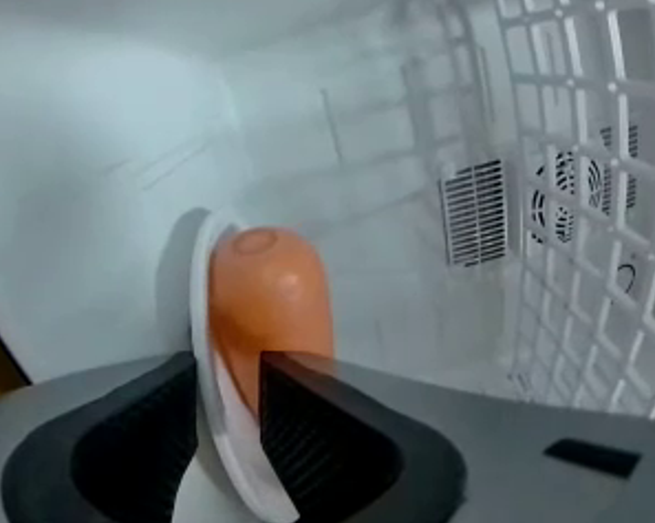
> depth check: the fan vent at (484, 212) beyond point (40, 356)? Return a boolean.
True
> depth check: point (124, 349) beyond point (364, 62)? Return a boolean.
False
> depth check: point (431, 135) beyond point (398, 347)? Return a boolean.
False
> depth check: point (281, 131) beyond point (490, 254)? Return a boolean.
False
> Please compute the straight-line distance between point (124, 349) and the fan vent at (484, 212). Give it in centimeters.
27.7 cm.
